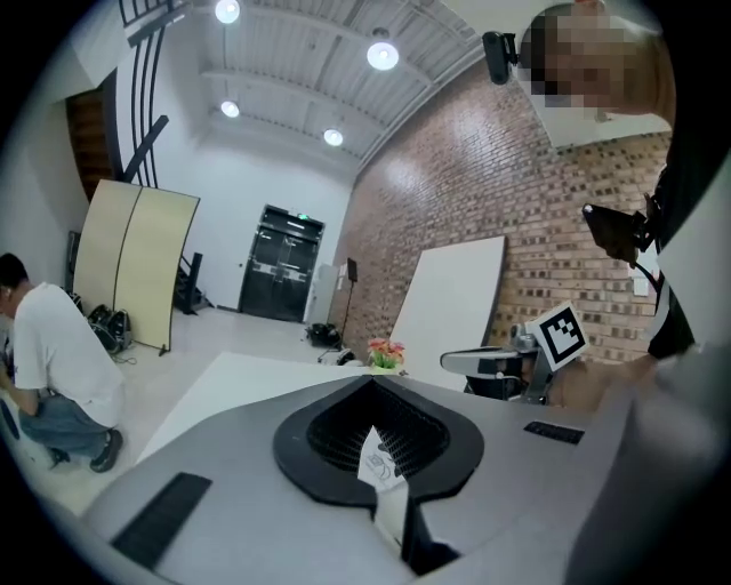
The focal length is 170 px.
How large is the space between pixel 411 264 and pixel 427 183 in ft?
3.90

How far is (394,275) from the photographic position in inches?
92.02

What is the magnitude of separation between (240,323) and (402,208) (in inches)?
165.60

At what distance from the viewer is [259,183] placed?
421.2cm

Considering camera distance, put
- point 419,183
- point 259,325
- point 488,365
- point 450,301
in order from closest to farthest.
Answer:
point 488,365
point 450,301
point 419,183
point 259,325

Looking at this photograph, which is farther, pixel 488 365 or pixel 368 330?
pixel 368 330

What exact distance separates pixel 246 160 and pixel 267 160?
0.68m

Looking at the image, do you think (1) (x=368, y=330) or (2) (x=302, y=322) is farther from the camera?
(2) (x=302, y=322)

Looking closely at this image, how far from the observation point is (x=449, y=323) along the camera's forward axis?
3.954 ft

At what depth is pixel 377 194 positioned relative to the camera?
3.54 meters

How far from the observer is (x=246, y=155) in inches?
150.93

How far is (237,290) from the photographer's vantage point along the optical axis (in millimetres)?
4215

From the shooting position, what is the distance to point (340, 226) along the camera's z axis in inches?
222.12

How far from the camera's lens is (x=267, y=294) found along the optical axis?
4718 mm

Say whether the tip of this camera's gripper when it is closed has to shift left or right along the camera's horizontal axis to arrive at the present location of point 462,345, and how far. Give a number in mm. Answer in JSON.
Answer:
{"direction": "right", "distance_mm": 607}

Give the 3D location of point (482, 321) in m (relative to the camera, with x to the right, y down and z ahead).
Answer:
(0.729, 0.201, 0.995)

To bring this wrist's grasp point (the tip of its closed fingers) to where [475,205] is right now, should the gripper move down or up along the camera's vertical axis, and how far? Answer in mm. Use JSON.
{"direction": "up", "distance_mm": 868}

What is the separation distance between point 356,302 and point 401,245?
1395 millimetres

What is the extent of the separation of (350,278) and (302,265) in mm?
2914

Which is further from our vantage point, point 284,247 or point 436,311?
point 284,247

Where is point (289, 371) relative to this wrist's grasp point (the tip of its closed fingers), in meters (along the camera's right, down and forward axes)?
(-0.322, 0.266, 0.496)

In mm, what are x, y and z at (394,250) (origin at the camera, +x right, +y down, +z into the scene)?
(363, -583, 2474)

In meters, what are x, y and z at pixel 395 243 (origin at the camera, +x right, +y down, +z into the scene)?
(0.383, -0.689, 2.482)

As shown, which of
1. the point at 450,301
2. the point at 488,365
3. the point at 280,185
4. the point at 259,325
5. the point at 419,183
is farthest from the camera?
the point at 280,185

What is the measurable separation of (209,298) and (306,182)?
460.1cm

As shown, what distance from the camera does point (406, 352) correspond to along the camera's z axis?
143.3cm

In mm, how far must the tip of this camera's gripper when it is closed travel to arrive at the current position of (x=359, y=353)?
2782
